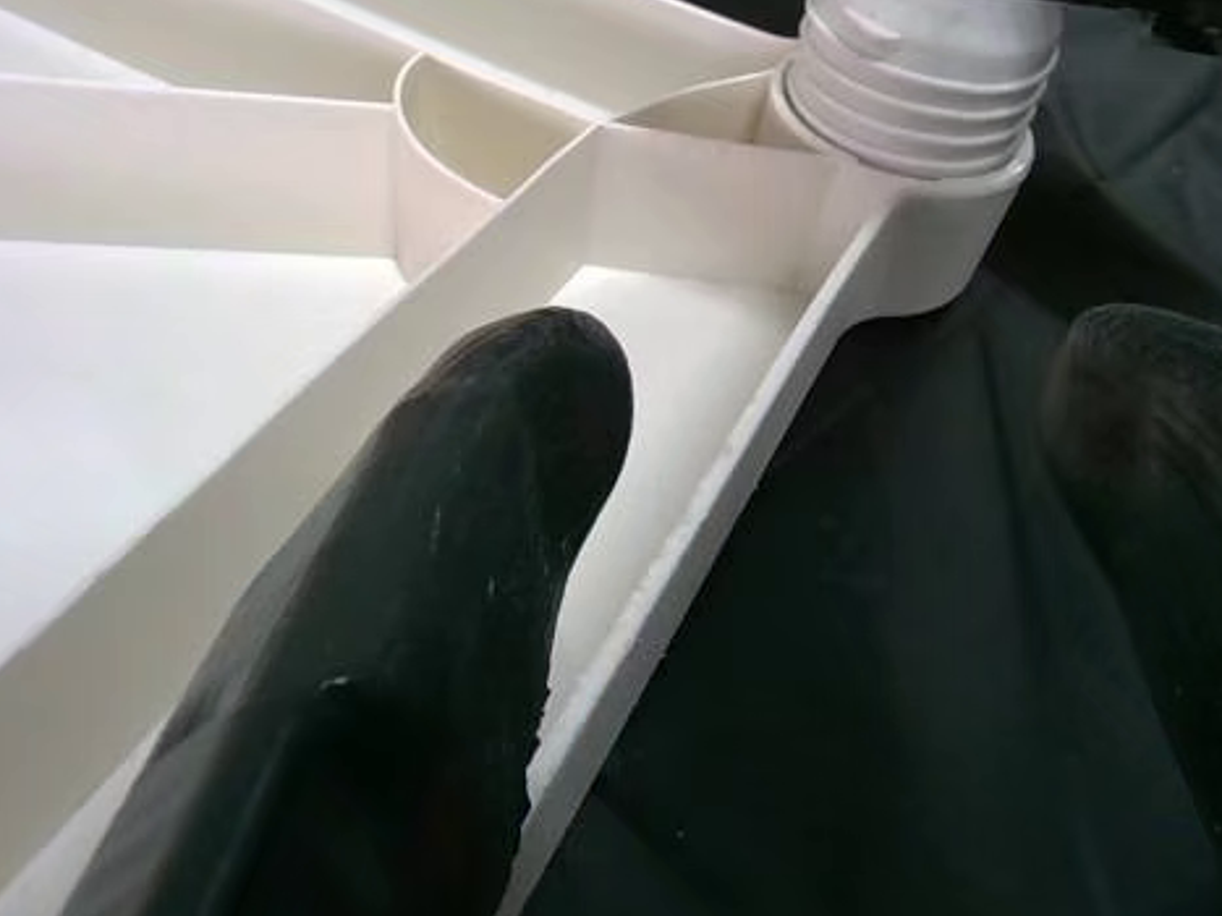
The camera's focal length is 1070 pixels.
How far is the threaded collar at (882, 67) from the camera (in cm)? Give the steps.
Physical size ≈ 4.6 cm
Edges: (795, 48), (1038, 103)
Apparent size = √((1038 - 795)² + (103 - 48)²) = 249 px
Depth = focal length × physical size / apparent size = 1070 × 4.6 / 249 = 19.8 cm
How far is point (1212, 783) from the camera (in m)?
0.071
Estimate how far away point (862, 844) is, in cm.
14.7
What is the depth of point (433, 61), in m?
0.202
